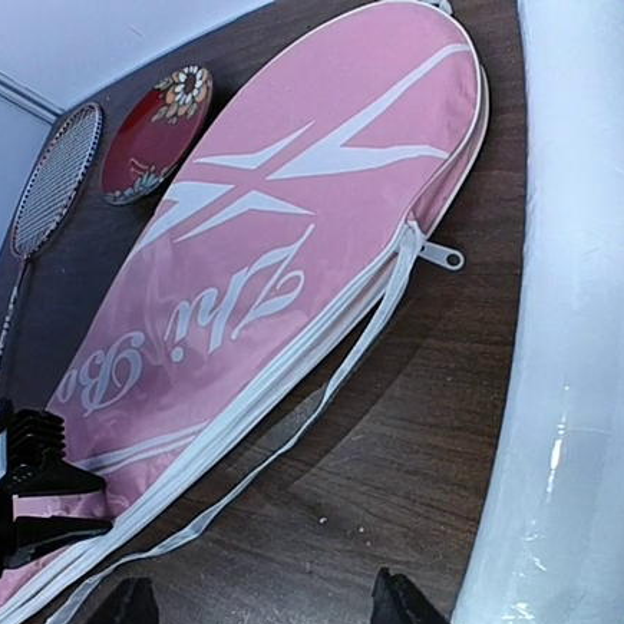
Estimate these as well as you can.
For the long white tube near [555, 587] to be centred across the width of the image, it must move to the left.
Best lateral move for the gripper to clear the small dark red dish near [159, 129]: right.
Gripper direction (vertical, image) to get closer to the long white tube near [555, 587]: down.
